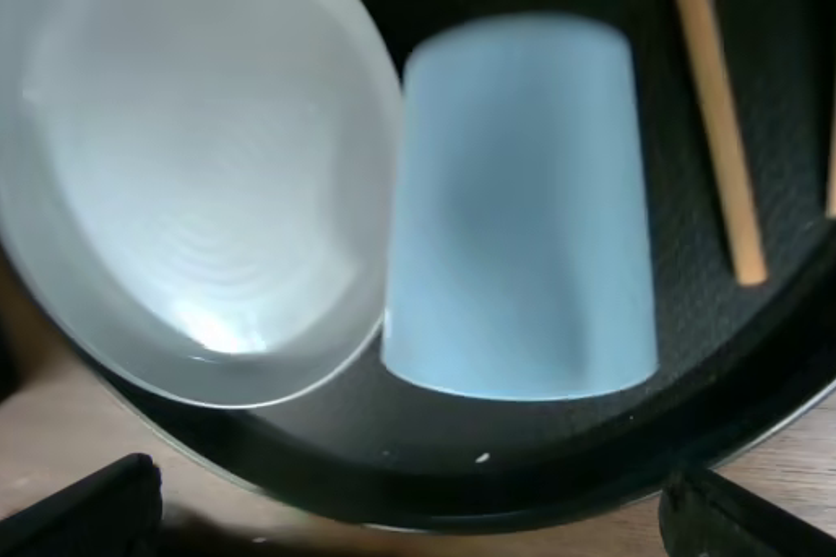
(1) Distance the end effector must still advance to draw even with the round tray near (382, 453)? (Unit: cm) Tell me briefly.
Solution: Still 10.7 cm.
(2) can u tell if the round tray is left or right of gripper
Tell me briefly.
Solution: Confirmed: left.
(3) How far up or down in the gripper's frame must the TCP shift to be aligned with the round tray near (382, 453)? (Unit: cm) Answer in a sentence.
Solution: It's 8.9 cm down in the gripper's frame.
